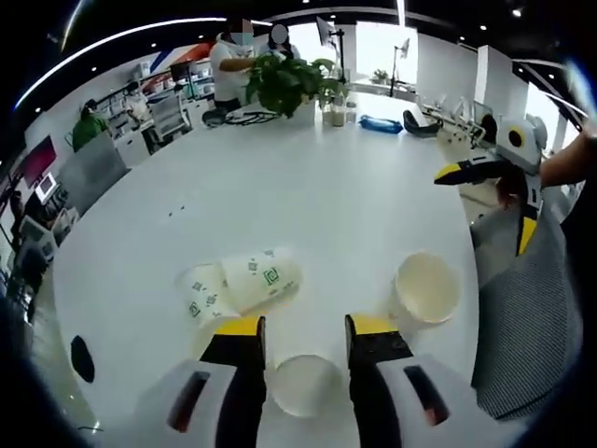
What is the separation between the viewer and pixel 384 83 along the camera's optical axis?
2980 millimetres

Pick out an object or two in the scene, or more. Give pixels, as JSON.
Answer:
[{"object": "upright paper cup", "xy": [300, 385]}]

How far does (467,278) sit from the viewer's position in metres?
0.23

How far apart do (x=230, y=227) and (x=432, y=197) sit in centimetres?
43.0

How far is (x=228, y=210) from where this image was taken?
37.1cm

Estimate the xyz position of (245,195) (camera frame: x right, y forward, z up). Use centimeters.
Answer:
(-12.2, 40.2, 5.9)

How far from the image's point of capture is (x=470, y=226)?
0.31 m

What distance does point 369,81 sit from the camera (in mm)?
3134

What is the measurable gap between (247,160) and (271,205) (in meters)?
0.23

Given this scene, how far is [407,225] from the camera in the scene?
323 millimetres

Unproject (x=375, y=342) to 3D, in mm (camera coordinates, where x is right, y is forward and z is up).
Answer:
(32, 72, -53)

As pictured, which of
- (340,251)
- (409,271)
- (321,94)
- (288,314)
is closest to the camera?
(409,271)

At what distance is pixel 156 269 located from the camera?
273 millimetres

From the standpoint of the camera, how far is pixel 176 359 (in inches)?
6.77

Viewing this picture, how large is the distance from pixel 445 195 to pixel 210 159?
26.64 inches

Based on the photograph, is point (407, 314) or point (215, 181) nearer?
point (407, 314)

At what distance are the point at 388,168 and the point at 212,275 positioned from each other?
0.47 meters

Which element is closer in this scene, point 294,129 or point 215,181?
point 215,181
